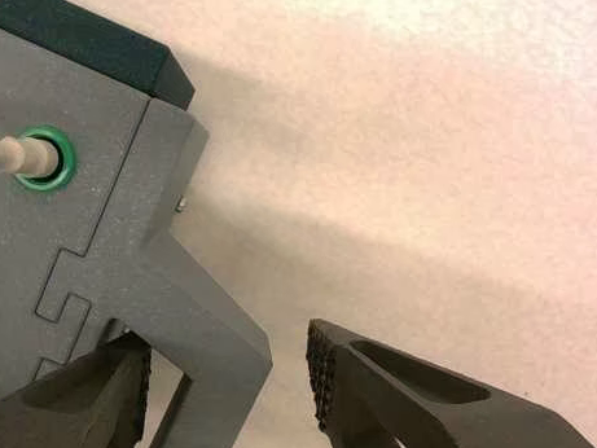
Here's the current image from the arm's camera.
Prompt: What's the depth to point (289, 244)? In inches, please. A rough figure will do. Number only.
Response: 8

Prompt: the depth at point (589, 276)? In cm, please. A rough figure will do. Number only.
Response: 22

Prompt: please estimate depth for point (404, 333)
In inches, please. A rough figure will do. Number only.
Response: 9

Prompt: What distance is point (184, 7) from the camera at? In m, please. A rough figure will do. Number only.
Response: 0.20

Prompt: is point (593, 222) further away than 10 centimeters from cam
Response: yep

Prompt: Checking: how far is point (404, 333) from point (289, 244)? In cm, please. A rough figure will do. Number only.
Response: 6

